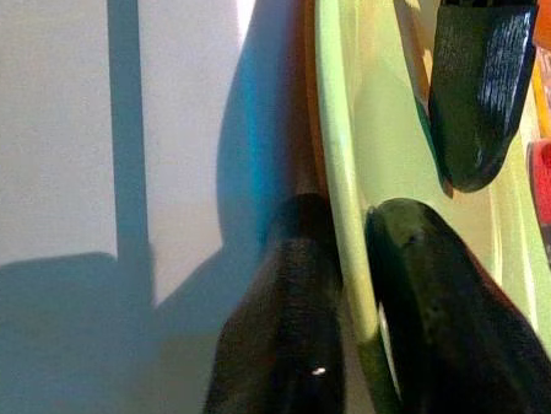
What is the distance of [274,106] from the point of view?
99 millimetres

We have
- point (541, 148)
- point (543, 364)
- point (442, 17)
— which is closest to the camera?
point (543, 364)

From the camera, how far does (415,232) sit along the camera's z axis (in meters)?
0.075

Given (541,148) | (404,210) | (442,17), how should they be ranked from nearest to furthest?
(404,210)
(442,17)
(541,148)

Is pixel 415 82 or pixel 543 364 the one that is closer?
pixel 543 364

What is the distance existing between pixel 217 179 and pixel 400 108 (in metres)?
0.070

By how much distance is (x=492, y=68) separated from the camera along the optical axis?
0.403ft

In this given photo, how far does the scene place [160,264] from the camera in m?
0.103

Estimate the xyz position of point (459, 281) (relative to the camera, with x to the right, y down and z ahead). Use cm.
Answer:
(2.5, 1.0, 6.6)

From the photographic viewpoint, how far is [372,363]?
7.4 cm

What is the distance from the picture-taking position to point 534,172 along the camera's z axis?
0.369 meters

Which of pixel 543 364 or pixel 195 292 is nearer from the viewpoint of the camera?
pixel 543 364

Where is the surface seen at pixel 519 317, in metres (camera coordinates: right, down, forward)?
(0.032, 0.014, 0.063)

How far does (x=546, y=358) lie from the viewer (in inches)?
2.35

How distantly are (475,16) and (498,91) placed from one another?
0.021 metres

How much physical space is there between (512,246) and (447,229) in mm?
167

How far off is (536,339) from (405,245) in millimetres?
21

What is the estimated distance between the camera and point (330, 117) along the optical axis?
3.41 inches

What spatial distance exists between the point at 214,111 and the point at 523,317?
0.214 ft

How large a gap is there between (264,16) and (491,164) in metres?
0.083

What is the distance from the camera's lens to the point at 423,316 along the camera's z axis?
64mm

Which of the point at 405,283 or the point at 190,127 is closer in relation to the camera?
the point at 405,283

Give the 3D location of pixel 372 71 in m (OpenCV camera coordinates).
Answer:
(0.026, -0.037, 0.131)
